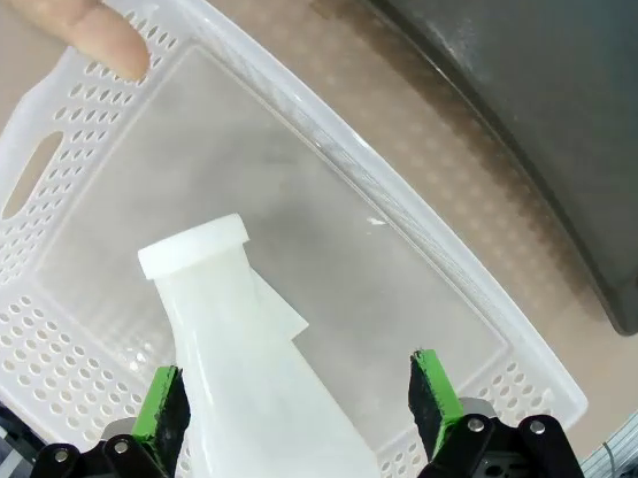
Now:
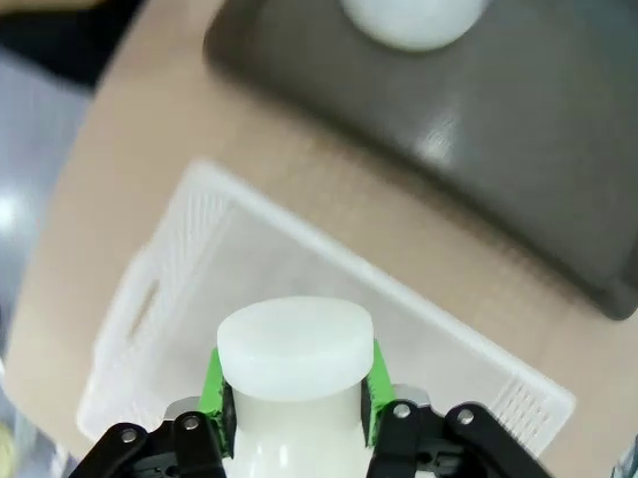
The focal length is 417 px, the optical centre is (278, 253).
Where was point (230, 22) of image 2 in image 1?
out of view
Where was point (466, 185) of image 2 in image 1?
[506, 111]
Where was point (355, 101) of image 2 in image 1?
out of view
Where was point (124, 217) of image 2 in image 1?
[45, 54]
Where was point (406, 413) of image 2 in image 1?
on the gripper
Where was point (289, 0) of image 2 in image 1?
out of view
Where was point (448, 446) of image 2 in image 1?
on the gripper
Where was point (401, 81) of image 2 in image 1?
out of view
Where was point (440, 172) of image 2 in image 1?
[479, 84]
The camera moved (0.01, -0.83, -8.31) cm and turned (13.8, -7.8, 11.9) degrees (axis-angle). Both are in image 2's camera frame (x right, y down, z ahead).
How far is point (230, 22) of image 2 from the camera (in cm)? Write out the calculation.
Match in image 1: out of view, so can't triangulate
Depth ≈ 26.1 cm
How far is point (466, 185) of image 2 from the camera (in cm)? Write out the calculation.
Match in image 1: (506, 111)
Lens distortion: too large to triangulate
Depth ≈ 27.0 cm
